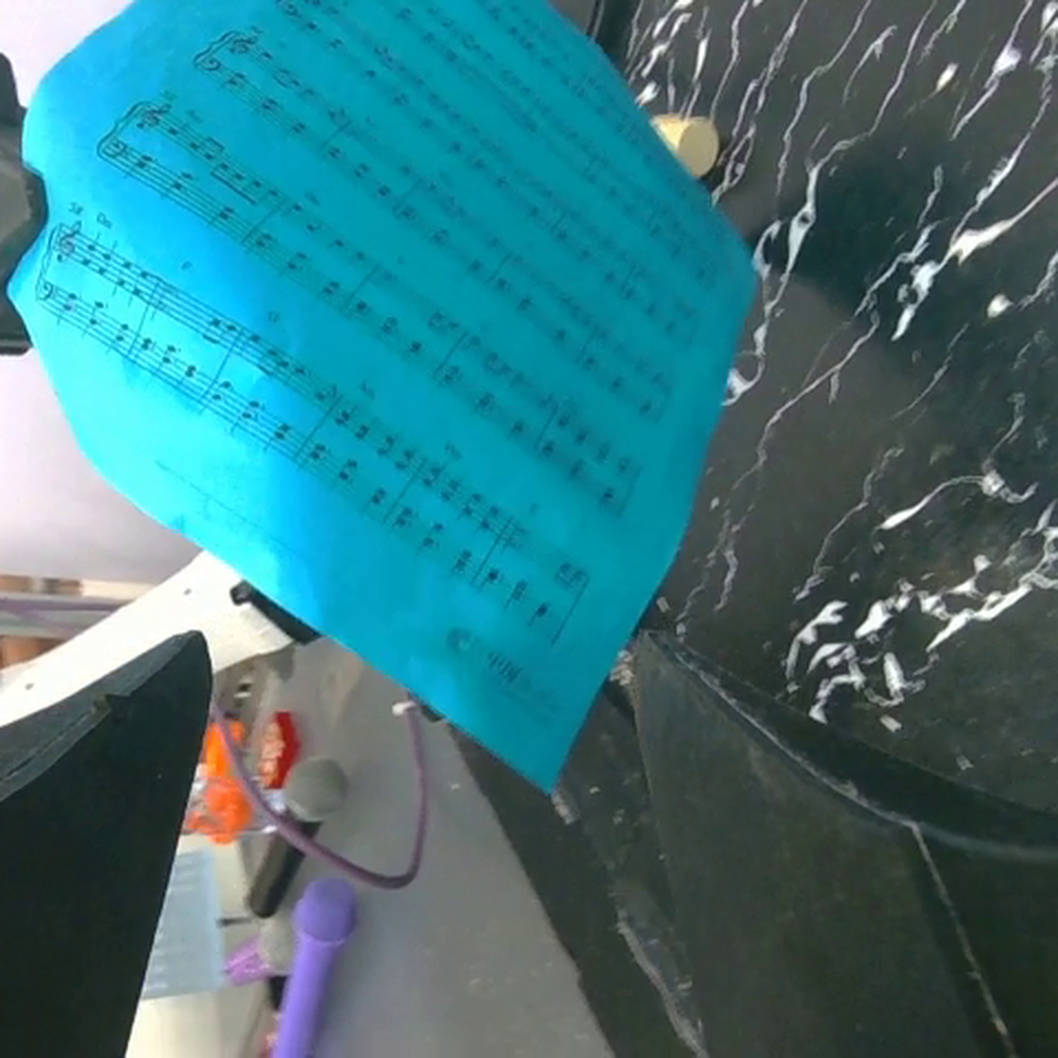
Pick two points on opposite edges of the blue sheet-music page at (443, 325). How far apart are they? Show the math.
Physical size ≈ 20.5 cm
Opposite edges: (62, 61), (691, 497)
Size in pixels = √((691 − 62)² + (497 − 61)²) = 765 px
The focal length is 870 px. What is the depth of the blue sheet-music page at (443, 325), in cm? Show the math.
Distance from the camera = focal length × physical size ÷ size in pixels = 870 × 20.5 ÷ 765 = 23.3 cm
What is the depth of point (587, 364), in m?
0.24
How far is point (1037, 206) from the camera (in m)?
0.27
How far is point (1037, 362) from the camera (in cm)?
26.4
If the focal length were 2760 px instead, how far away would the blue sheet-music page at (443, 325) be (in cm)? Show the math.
Distance from the camera = focal length × physical size ÷ size in pixels = 2760 × 20.5 ÷ 765 = 74.0 cm
